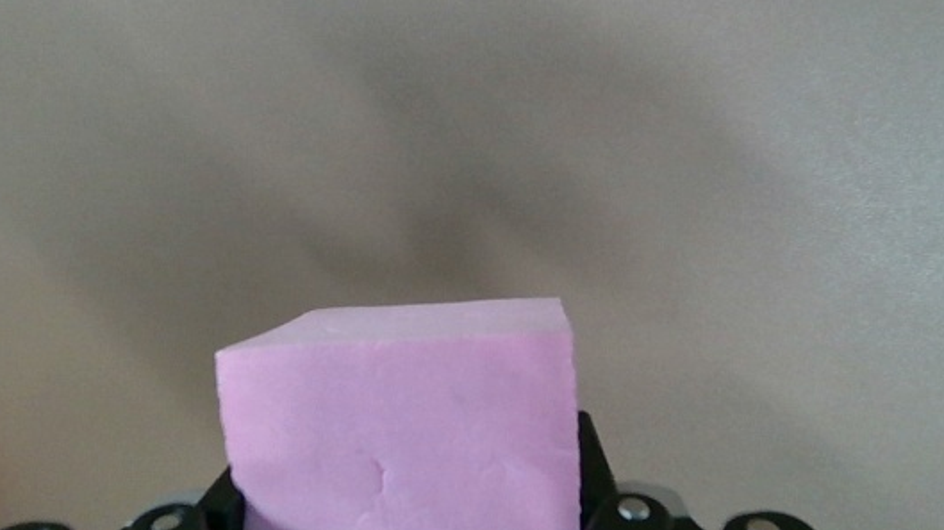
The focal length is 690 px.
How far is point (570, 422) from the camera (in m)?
0.11
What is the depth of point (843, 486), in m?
0.25
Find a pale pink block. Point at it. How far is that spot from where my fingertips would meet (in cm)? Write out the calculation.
Where the fingertips would meet: at (428, 439), depth: about 16.4 cm
Pale pink block: at (400, 439), depth: about 11.1 cm
Forward = object depth - fingertip depth = 11.1 - 16.4 = -5.3 cm
Right of the fingertips: about -0.1 cm
Down from the fingertips: about -1.9 cm
Distance = sqrt(forward^2 + right^2 + down^2) = sqrt((-5.3)^2 + (-0.1)^2 + (-1.9)^2) = 5.6 cm
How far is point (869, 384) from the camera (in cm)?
24.8
